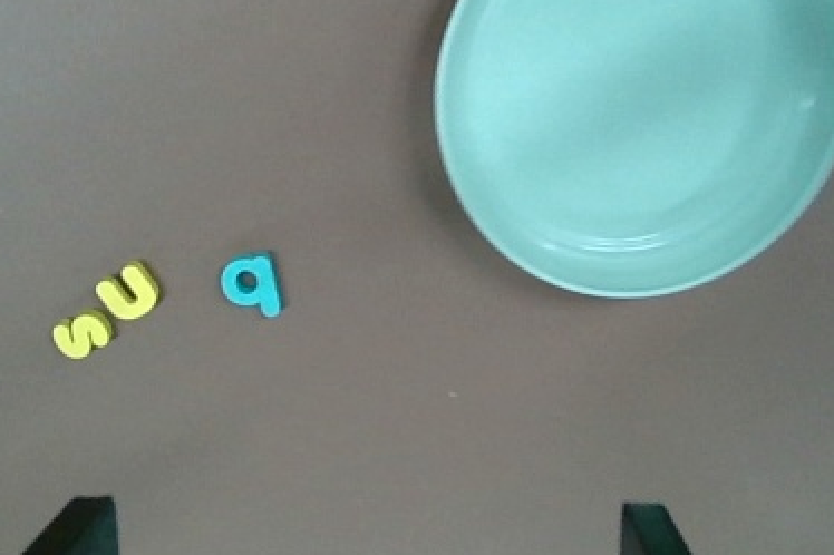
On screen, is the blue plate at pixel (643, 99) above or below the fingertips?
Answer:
Above.
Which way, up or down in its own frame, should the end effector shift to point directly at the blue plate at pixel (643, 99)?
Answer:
Up.
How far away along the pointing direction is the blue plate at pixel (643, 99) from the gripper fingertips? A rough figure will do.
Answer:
Roughly 26 cm.
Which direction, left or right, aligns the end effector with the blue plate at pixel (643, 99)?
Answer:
Right.
